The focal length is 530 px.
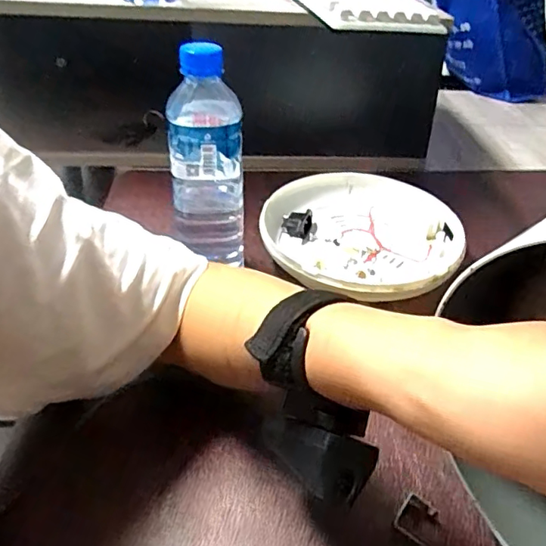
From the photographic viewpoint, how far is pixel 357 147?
2.386 ft

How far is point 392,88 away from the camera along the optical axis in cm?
62.1

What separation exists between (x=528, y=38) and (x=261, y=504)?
105.7 cm

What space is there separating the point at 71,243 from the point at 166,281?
0.217 ft

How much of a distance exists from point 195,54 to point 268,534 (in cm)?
33.0

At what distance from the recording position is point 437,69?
1.866ft

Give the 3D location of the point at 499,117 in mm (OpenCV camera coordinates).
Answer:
(415, -288, 922)

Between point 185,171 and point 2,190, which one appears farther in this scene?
point 185,171

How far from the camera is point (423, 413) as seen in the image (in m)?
0.210

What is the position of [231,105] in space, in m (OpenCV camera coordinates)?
(-0.036, -0.148, 0.451)

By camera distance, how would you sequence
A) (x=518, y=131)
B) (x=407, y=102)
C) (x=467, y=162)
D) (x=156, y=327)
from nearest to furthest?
(x=156, y=327)
(x=407, y=102)
(x=467, y=162)
(x=518, y=131)

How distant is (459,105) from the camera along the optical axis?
964 mm

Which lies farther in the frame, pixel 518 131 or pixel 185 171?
pixel 518 131

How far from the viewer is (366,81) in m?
0.624

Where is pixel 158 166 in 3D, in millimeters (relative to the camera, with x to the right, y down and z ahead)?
(-147, -142, 685)

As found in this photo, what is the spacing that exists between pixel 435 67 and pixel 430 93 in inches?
1.75

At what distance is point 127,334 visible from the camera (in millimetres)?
335

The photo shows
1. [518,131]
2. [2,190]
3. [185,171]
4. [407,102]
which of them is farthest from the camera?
[518,131]

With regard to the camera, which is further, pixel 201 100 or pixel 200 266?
pixel 201 100

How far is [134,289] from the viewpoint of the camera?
1.098 ft

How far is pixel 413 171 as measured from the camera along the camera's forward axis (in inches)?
28.71

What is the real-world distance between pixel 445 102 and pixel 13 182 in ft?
2.832

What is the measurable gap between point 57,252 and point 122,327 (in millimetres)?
61
